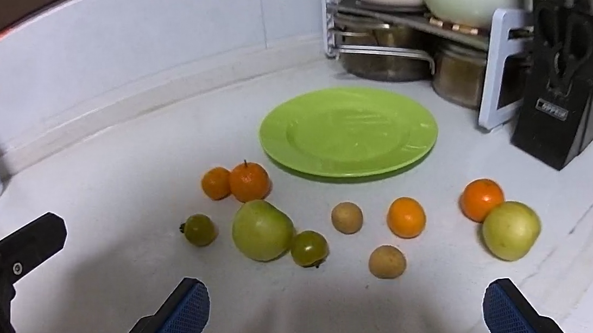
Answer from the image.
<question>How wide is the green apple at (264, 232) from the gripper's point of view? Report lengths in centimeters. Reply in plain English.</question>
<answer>The breadth of the green apple at (264, 232) is about 4.9 cm.</answer>
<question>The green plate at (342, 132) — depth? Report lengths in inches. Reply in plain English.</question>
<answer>The green plate at (342, 132) has a depth from the camera of 16.7 in.</answer>
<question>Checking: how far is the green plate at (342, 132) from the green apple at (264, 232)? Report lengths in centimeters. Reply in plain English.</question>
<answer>The segment joining the green plate at (342, 132) and the green apple at (264, 232) has a length of 21.2 cm.</answer>
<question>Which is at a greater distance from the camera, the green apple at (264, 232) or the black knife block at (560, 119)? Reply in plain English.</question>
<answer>Depth comparison of the green apple at (264, 232) and the black knife block at (560, 119): the farther is the black knife block.</answer>
